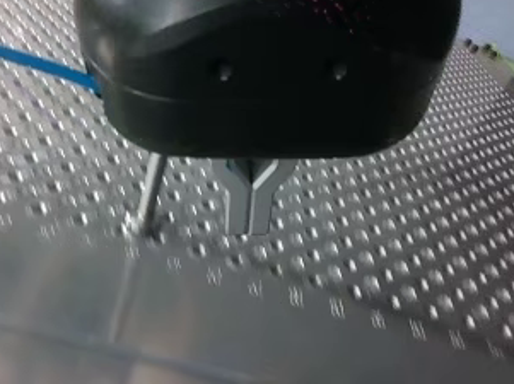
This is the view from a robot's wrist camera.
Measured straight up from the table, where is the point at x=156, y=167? Its height is 36 millimetres.
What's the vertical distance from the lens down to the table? It's 166 millimetres up.
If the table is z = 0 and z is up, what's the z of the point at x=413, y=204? Its height is 0 millimetres.
